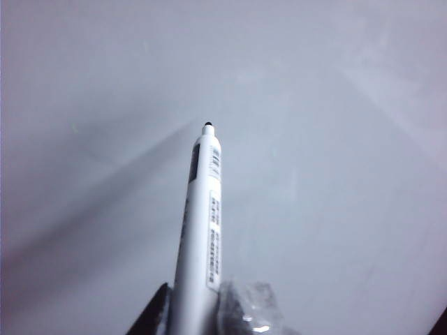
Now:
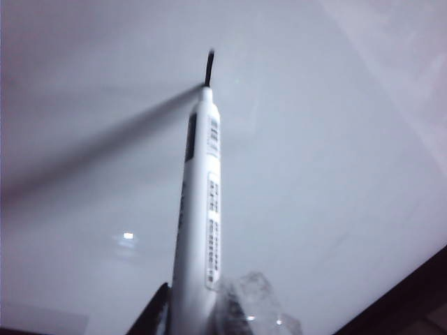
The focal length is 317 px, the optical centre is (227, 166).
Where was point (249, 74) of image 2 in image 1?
[268, 142]
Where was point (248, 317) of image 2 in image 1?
moved
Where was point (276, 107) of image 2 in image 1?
[290, 162]
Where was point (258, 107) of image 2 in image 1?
[278, 163]
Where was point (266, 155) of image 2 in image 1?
[289, 199]
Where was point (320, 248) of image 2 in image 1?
[352, 282]
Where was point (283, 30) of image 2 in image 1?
[286, 113]
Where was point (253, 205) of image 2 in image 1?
[286, 243]
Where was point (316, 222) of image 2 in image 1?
[341, 255]
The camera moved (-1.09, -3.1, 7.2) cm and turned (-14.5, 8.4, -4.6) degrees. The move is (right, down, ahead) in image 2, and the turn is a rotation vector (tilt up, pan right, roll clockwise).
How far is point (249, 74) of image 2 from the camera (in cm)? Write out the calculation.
In image 1: (268, 142)
Lens distortion: small
Without the rotation = (268, 142) rotated by (14.5, -8.4, 4.6) degrees = (227, 60)
Disparity in x = 227 - 249 = -22 px
Pixels from centre = 227 - 227 = 0 px
Depth = (focal length * move right - pixels from centre * move ahead) / disparity = (317 * (-1.09) - 0 * 7.2) / (-22) = (-345.53 - 0) / (-22) = -345.53 / (-22) = 15.7 cm
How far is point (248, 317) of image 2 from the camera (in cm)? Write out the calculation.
In image 1: it moved, so can't triangulate
Depth ≈ 7.7 cm
